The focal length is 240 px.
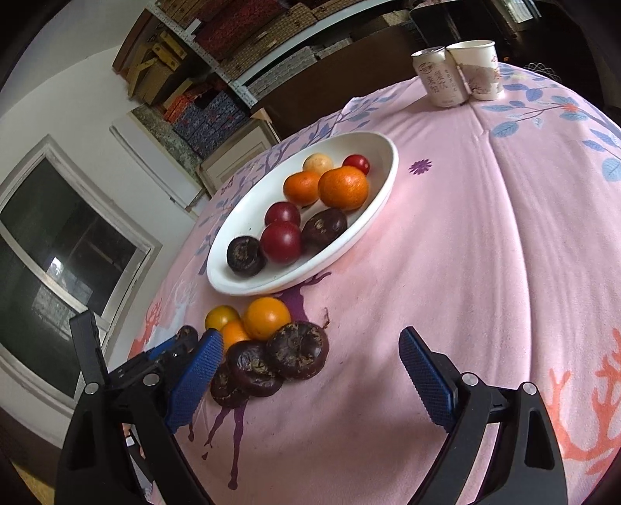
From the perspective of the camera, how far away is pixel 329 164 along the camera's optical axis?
0.914ft

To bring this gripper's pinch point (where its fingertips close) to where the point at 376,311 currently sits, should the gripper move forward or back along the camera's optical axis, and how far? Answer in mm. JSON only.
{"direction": "forward", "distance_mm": 25}

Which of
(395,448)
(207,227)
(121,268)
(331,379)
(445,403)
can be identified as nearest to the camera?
(445,403)

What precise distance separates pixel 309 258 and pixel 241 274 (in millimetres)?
82

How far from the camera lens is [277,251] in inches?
7.99

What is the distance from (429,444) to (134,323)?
4.487 ft

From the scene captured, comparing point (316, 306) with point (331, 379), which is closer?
point (331, 379)

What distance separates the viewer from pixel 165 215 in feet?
4.115

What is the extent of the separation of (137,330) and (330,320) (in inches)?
51.21

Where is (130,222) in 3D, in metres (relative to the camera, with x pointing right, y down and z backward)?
(-1.065, -0.250, -1.092)

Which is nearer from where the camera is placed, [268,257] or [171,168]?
[268,257]

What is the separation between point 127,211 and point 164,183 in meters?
0.309

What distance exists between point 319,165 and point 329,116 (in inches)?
11.81

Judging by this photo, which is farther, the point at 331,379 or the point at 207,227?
the point at 207,227

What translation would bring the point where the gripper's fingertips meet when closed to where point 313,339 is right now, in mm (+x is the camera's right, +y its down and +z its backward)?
(-1, 11, -20)

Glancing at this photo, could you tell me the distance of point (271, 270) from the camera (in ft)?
0.776

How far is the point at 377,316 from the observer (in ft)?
0.497

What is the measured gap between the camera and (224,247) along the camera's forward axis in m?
0.310

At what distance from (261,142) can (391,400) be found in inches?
50.52

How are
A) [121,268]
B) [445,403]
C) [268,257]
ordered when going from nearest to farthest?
[445,403], [268,257], [121,268]

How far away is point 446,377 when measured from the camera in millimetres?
68

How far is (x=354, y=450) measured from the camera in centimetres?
10.3

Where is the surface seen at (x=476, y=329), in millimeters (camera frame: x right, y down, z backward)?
(89, 35, -104)

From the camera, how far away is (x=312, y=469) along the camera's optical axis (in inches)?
4.17

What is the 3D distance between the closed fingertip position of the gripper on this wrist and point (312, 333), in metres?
0.025

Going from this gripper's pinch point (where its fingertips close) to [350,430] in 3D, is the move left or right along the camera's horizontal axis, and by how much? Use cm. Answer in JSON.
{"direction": "right", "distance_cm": 2.1}

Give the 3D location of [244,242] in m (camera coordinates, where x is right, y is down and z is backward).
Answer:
(-0.070, -0.024, -0.241)
